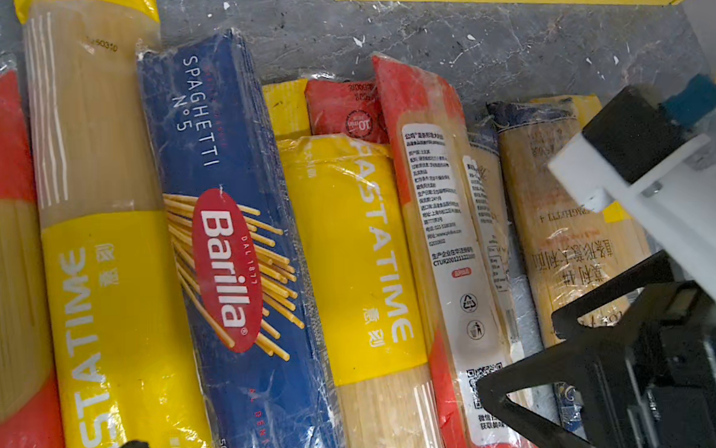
### Estimate depth: the spot at (332, 359).
A. 0.112 m B. 0.241 m C. 0.164 m D. 0.076 m
B

### Looking at this photo, what's the depth of the spot at (684, 3)?
A. 1.232 m B. 0.270 m C. 2.635 m D. 0.577 m
D

### Check: the spot at (159, 290) nearer than 0.096 m to camera?
A. No B. Yes
A

### depth check: the spot at (584, 107) vs the spot at (409, 304), which is farther
A. the spot at (409, 304) B. the spot at (584, 107)
B

### Checking: how far is the spot at (271, 434) from my camera right now?
A. 0.109 m B. 0.197 m
B

### What is the distance between the spot at (159, 290) and the spot at (409, 304), measured point to point?
A. 0.271 m B. 0.499 m C. 0.918 m D. 0.147 m
D

### What is the direct line distance between the spot at (332, 359) and the spot at (271, 434)?
A. 0.034 m B. 0.093 m C. 0.056 m D. 0.020 m
C

